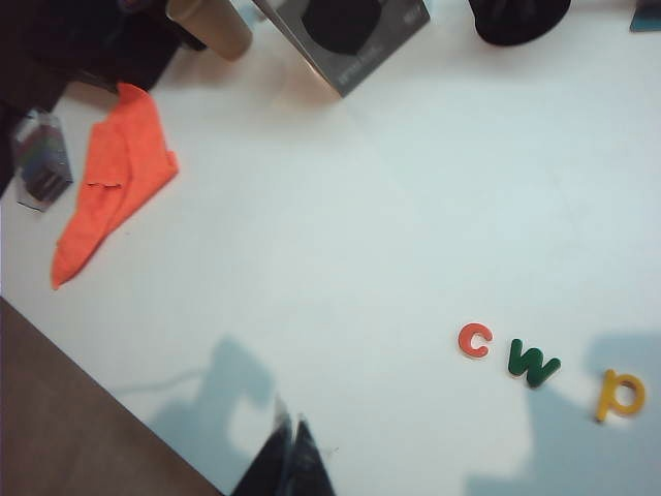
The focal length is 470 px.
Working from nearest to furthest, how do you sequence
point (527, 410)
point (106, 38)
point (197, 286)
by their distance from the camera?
point (527, 410) → point (197, 286) → point (106, 38)

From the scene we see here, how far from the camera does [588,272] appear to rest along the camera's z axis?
32.1 centimetres

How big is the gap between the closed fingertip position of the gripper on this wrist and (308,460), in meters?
0.01

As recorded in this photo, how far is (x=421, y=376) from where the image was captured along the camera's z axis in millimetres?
352

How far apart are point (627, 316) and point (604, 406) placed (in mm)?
59

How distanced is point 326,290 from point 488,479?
0.642ft

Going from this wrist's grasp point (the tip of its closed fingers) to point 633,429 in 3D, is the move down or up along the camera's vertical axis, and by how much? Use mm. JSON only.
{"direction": "down", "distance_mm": 70}

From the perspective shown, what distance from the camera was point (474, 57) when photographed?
44.0 centimetres

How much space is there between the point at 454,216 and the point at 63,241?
55.8 cm

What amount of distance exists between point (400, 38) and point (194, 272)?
33.5cm

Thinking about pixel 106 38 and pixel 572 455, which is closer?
pixel 572 455

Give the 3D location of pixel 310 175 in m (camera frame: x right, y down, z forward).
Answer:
(-0.027, -0.075, 0.492)

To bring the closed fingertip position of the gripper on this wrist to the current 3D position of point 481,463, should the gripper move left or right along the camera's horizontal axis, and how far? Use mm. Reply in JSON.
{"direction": "right", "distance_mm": 104}

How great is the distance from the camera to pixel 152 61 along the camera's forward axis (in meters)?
0.72

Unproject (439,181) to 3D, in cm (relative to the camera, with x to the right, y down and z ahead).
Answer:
(8.9, -5.7, 40.8)

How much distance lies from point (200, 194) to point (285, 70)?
185 millimetres

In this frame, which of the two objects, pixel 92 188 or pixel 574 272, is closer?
pixel 574 272

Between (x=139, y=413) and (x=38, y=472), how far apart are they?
1.92 meters

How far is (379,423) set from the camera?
35.6 centimetres

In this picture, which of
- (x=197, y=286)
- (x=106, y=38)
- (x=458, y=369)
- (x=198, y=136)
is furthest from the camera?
(x=106, y=38)

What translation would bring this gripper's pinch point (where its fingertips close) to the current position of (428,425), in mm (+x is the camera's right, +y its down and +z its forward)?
(74, 91, 241)

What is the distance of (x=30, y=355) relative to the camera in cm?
225.9

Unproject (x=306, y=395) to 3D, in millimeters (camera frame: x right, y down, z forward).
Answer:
(-26, 126, 398)

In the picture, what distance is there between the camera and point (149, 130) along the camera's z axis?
682 millimetres

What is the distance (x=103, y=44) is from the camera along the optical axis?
0.67 m

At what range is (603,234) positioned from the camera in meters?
0.33

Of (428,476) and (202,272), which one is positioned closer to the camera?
(428,476)
